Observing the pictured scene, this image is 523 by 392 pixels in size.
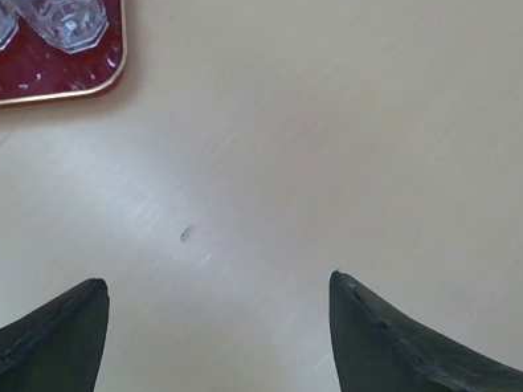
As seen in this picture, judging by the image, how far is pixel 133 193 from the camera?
0.337 meters

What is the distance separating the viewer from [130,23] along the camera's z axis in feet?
1.224

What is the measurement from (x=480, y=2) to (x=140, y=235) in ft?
0.935

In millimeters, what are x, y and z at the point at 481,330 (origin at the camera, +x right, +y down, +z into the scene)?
(131, 81, 315)

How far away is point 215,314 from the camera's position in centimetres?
31.5

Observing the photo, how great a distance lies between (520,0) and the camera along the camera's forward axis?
0.381m

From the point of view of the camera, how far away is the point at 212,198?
0.336m

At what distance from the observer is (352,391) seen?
119 millimetres

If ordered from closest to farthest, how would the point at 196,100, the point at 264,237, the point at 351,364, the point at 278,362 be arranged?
1. the point at 351,364
2. the point at 278,362
3. the point at 264,237
4. the point at 196,100

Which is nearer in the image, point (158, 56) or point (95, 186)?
point (95, 186)

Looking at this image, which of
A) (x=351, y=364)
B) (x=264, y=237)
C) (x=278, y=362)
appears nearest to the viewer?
(x=351, y=364)

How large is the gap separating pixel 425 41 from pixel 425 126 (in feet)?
0.209

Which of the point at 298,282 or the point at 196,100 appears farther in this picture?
the point at 196,100

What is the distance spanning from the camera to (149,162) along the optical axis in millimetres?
343

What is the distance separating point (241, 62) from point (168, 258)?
0.472 feet

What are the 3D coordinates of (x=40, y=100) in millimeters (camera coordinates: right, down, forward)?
(-147, -64, 343)

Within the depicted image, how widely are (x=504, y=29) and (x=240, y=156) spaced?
0.205 metres

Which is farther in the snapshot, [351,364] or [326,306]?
[326,306]

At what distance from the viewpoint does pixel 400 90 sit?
0.360 meters

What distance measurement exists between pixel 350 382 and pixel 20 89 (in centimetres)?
31.3

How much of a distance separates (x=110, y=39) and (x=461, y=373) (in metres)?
0.334

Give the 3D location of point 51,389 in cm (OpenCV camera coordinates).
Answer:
(-4.2, 3.8, 10.0)

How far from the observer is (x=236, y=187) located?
0.339 m
